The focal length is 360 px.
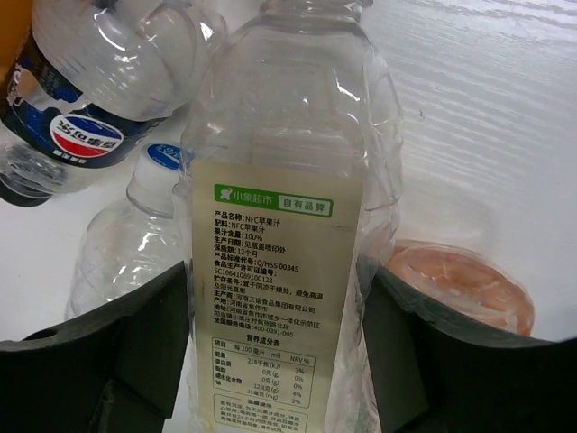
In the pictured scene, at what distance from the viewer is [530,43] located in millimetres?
145

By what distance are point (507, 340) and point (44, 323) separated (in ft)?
1.046

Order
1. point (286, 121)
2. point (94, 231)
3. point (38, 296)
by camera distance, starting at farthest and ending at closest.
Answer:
point (38, 296) → point (94, 231) → point (286, 121)

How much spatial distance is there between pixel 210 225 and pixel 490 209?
139 mm

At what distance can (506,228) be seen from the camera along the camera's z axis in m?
0.178

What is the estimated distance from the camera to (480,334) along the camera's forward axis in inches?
2.76

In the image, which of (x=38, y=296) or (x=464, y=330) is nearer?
(x=464, y=330)

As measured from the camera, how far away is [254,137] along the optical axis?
114 mm

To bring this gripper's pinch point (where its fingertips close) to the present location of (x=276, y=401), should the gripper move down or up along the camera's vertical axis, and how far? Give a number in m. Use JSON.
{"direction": "down", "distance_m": 0.055}

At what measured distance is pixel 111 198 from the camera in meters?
0.214

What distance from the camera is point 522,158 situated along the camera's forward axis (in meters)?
0.163

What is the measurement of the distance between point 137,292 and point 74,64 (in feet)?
0.277

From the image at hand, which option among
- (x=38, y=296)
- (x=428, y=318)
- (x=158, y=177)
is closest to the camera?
(x=428, y=318)

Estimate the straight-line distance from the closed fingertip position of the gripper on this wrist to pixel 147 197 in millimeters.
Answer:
66

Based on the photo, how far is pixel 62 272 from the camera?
0.247 meters

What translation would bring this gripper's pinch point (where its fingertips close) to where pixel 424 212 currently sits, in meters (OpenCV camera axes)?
(0.074, -0.023, 0.033)

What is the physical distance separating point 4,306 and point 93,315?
0.849 ft

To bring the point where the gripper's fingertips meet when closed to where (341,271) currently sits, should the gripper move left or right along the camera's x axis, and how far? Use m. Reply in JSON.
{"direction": "right", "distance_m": 0.022}

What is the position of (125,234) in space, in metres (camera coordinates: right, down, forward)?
(-0.080, 0.007, 0.174)

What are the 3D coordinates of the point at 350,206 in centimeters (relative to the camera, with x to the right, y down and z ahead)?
(1.8, -0.4, 10.9)

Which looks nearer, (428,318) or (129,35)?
(428,318)

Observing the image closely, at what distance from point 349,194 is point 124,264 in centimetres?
13.0

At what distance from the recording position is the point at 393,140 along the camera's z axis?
6.60 inches

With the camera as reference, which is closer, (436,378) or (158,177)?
(436,378)

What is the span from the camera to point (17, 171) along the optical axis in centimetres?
17.1

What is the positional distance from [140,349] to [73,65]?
0.102 m

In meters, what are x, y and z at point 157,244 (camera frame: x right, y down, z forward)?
(-0.065, 0.012, 0.175)
